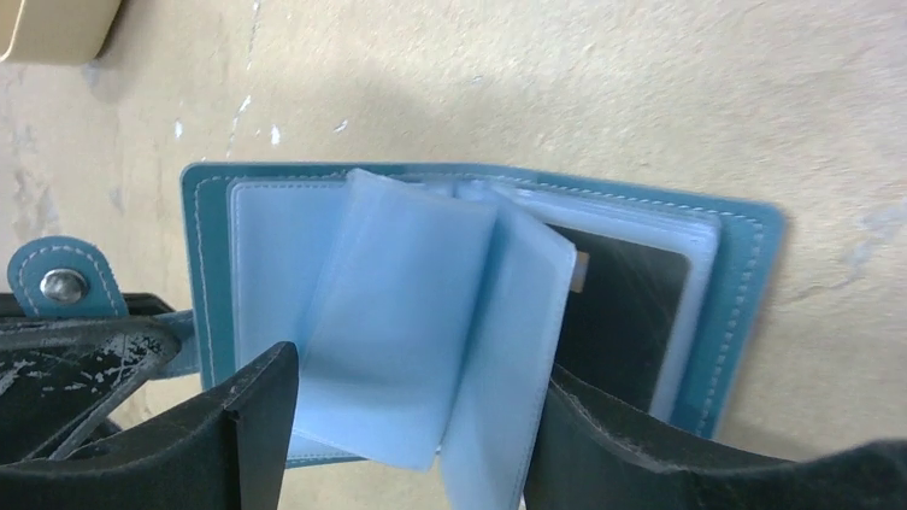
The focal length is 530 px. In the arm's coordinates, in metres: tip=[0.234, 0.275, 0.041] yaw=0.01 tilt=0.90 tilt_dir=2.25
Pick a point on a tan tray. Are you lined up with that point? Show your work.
Tan tray: at (29, 30)
Where the gripper would land if lowered straight down: (400, 351)
Offset right in the picture ≈ -0.202 m
Offset up in the picture ≈ 0.113 m
Picture right, in the arm's axes = (cos(yaw), sin(yaw)) = (cos(0.01), sin(0.01)) = (1.000, 0.010)
Picture up, in the arm's axes = (-sin(yaw), cos(yaw)) = (-0.010, 1.000)
Move = offset right × picture right + offset up × picture up = -0.202 × (1.000, 0.010) + 0.113 × (-0.010, 1.000) = (-0.203, 0.111) m
New position = tip + move = (0.234, 0.275) + (-0.203, 0.111) = (0.031, 0.386) m
Distance to move = √((-0.203)² + 0.111²) = 0.231 m
Lined up (within 0.02 m)? 0.231 ≥ 0.02, so no
